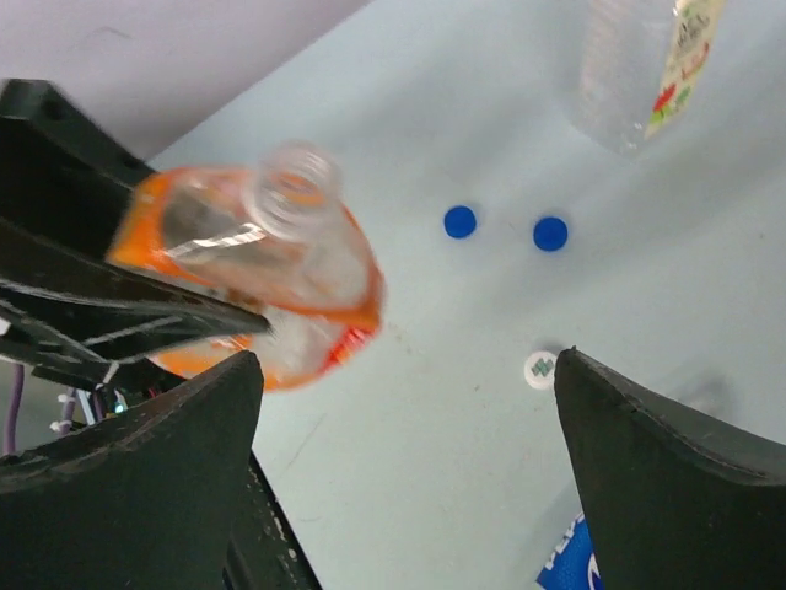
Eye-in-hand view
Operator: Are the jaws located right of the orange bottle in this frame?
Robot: yep
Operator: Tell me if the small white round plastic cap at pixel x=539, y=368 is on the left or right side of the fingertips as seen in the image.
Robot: right
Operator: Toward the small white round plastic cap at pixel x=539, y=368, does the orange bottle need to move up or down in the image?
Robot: down
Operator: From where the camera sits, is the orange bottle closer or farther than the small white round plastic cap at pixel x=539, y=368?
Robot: closer
